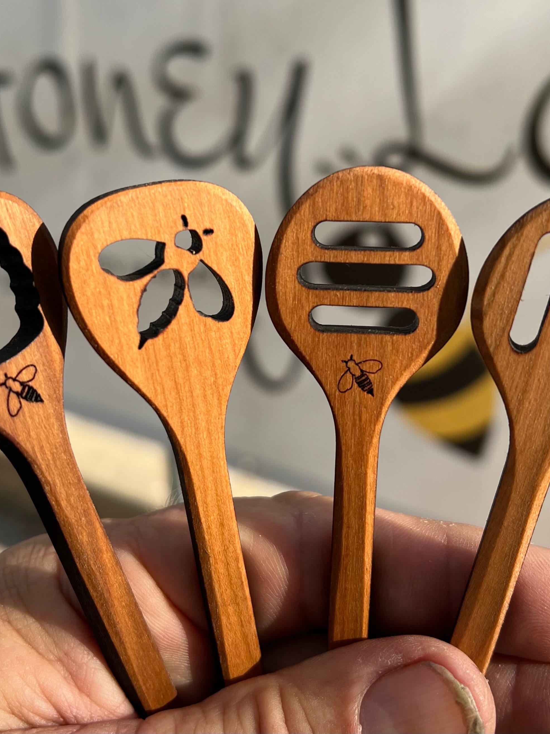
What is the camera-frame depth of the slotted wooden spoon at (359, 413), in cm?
8.0
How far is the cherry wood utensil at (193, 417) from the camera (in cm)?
8.0
